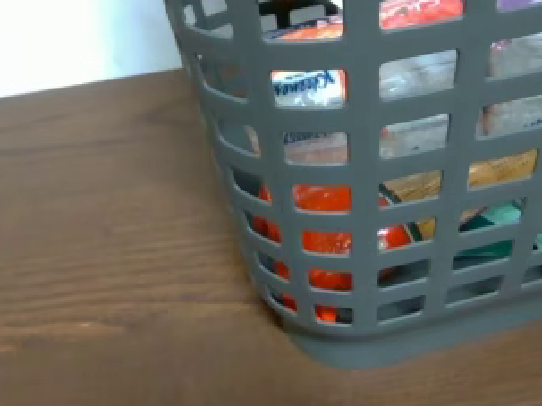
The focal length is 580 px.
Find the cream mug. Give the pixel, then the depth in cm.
I can't answer that: there isn't a cream mug in the photo.
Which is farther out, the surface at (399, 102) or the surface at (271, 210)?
The surface at (271, 210)
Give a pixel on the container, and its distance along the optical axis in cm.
(217, 124), 20.7 cm
